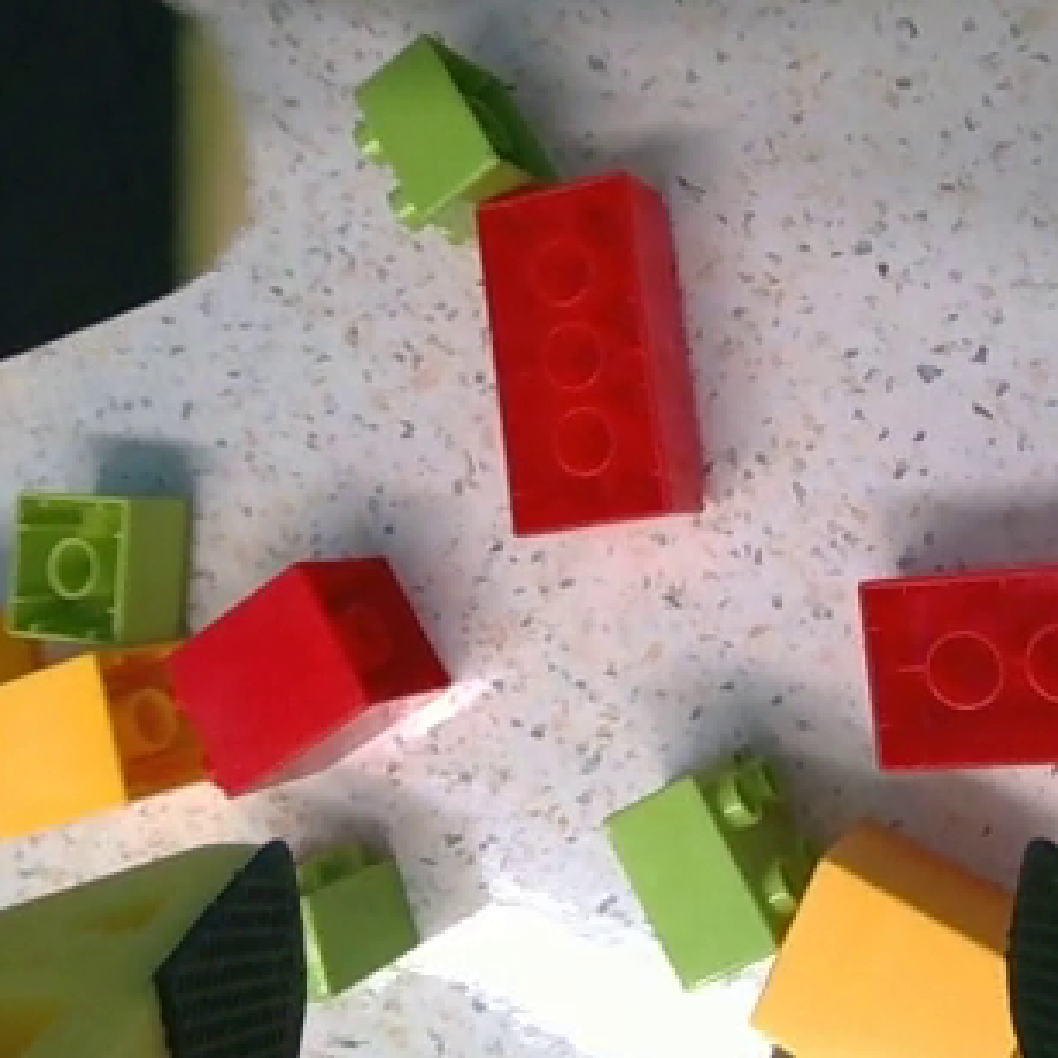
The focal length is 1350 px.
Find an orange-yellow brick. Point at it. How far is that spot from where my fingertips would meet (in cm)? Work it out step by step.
Where the fingertips would meet: at (655, 911), depth ~ 9.3 cm
Orange-yellow brick: at (84, 739), depth ~ 27.4 cm
Forward = object depth - fingertip depth = 27.4 - 9.3 = 18.1 cm
Right of the fingertips ~ -11.4 cm
Down from the fingertips ~ 3.2 cm
Distance = sqrt(forward**2 + right**2 + down**2) = sqrt(18.1**2 + (-11.4)**2 + 3.2**2) = 21.6 cm
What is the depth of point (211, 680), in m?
0.263
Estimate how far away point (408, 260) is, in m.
0.290
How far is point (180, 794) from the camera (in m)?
0.302
